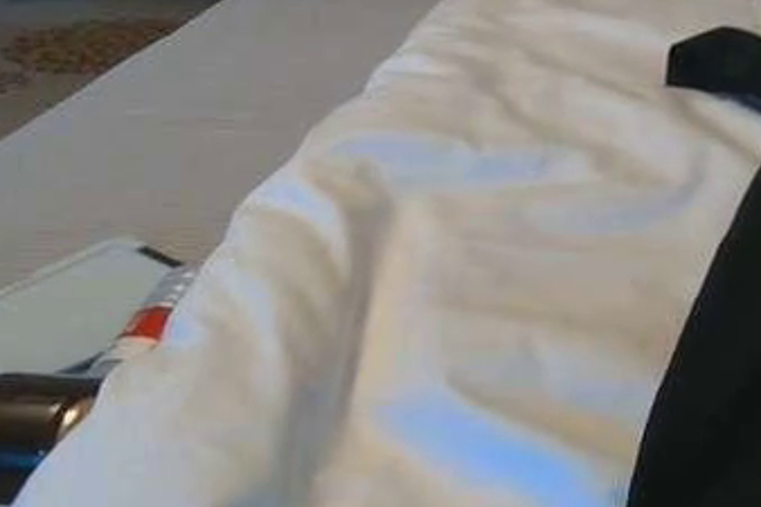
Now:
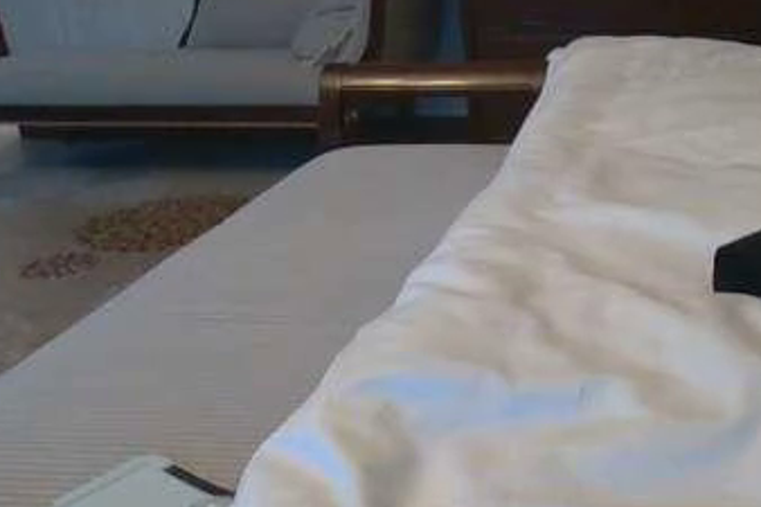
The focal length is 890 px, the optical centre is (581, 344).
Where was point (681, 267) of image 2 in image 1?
[636, 64]
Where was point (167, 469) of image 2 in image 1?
[139, 250]
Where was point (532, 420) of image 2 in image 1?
[496, 179]
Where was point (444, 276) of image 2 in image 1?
[413, 64]
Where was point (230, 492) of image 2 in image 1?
[203, 270]
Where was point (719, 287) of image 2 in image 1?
[671, 80]
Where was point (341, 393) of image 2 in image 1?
[319, 152]
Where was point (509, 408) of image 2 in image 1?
[476, 170]
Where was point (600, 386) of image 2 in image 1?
[558, 155]
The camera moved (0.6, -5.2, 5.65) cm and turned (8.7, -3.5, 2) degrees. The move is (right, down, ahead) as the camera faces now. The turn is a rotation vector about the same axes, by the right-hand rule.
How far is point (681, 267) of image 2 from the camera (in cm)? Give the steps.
Match in image 1: (636, 64)
Lens distortion: small
Corrected for the turn = (636, 64) rotated by (-8.7, 3.5, -2) degrees = (681, 203)
Shift in y = 203 - 267 = -64 px
Pixels from centre = 203 - 344 = -141 px
Depth = (focal length · move down - pixels from centre · move ahead) / shift = (890 · (-5.2) - (-141) · 5.65) / (-64) = (-4628 - (-796.65)) / (-64) = -3831.35 / (-64) = 59.9 cm
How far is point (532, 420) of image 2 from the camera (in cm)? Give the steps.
Match in image 1: (496, 179)
Lens distortion: small
Corrected for the turn = (496, 179) rotated by (-8.7, 3.5, -2) degrees = (548, 318)
Shift in y = 318 - 420 = -102 px
Pixels from centre = 318 - 344 = -26 px
Depth = (focal length · move down - pixels from centre · move ahead) / shift = (890 · (-5.2) - (-26) · 5.65) / (-102) = (-4628 - (-146.9)) / (-102) = -4481.1 / (-102) = 43.9 cm
